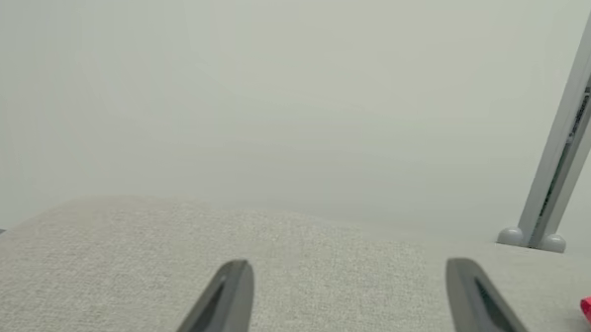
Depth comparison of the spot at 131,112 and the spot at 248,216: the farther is the spot at 131,112.
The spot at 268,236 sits 41.5 cm from the camera.
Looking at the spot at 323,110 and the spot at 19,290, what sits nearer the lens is the spot at 19,290.
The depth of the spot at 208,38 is 76.6 cm.
